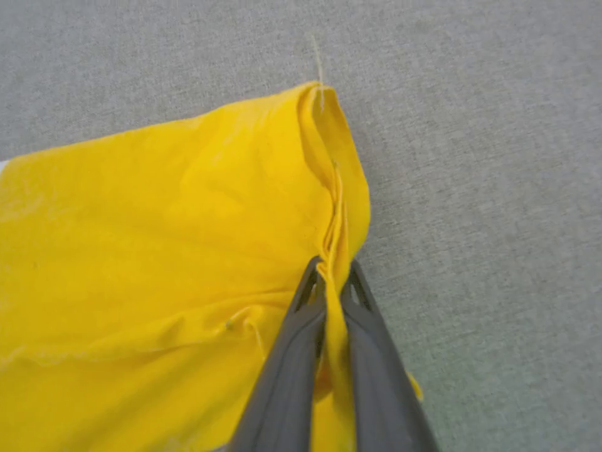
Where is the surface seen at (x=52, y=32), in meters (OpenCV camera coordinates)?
(-0.140, -0.109, 0.192)

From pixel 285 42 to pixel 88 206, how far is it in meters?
0.120

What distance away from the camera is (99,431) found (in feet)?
0.369

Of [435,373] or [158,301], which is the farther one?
[158,301]

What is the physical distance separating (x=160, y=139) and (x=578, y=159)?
180 mm

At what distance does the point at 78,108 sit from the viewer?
0.536 ft

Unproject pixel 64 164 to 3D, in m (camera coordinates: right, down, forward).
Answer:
(-0.104, -0.027, 0.149)

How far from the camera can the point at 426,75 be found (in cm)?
14.3

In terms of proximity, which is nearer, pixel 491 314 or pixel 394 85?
pixel 491 314

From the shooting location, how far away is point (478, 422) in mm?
93

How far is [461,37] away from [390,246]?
0.114 m

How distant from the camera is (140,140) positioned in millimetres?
148

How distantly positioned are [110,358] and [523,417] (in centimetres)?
15.1

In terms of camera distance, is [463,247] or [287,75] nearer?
[463,247]

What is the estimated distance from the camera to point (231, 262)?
0.405ft

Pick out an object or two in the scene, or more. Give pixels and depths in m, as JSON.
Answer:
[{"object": "shirt", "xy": [154, 208], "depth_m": 0.137}]

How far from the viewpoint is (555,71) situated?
0.438 ft

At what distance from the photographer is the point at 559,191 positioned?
11.5 cm
